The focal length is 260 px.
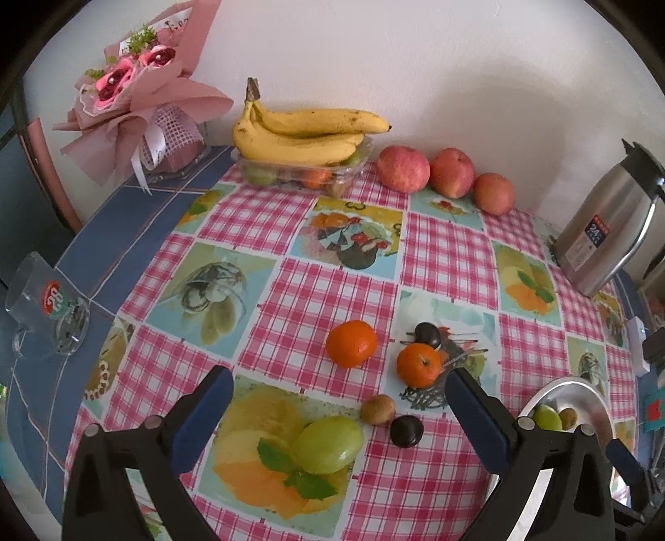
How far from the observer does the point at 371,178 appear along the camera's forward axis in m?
0.370

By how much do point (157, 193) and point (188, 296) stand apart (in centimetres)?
25.5

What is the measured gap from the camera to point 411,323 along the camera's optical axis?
238 millimetres

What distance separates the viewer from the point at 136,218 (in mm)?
303

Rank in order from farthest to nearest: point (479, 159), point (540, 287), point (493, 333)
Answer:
point (479, 159)
point (540, 287)
point (493, 333)

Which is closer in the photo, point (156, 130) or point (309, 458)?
point (309, 458)

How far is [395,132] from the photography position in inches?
13.71

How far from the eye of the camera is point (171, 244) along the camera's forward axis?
0.897ft

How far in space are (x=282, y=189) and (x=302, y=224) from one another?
0.088 m

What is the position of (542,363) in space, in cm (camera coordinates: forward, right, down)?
(21.4, 23.6, 8.1)

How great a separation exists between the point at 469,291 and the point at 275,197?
27.6 centimetres

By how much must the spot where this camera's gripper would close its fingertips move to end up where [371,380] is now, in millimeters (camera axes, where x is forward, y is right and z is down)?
(75, 29, 40)

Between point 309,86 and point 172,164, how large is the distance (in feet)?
0.876

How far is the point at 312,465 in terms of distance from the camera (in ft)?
0.460

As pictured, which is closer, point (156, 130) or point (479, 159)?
point (156, 130)

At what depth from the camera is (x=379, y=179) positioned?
1.156 ft

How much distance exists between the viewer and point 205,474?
0.485 ft

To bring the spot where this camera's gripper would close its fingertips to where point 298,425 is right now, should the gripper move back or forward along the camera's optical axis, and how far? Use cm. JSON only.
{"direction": "forward", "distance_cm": 5.1}

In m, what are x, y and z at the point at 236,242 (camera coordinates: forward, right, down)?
(0.276, -0.117, -0.058)

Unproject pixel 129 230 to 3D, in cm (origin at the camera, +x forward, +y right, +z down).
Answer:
(28.8, -32.1, -9.6)

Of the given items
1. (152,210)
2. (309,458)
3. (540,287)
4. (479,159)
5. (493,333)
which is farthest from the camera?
(479,159)

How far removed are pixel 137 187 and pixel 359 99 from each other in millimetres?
438

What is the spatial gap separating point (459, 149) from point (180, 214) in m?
0.445

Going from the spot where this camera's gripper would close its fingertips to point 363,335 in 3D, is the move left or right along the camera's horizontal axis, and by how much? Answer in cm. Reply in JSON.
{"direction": "right", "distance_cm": 2.0}

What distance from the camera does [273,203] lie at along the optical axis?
31.6 cm

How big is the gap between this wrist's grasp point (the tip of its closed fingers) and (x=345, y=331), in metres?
0.061
